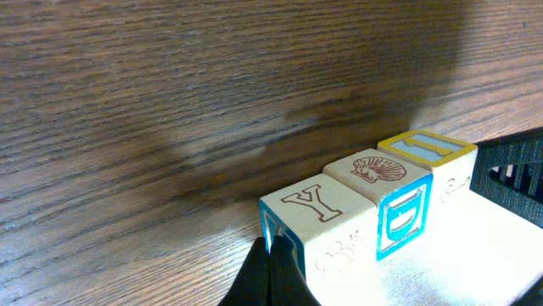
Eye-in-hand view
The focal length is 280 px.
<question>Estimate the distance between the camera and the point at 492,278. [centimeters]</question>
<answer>28.5cm</answer>
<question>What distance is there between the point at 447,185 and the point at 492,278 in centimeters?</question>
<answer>26.1cm</answer>
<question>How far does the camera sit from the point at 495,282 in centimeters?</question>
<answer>29.5cm</answer>
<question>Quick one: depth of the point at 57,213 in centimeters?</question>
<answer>7.4cm</answer>
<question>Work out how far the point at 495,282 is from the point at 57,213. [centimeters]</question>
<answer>39.3cm</answer>
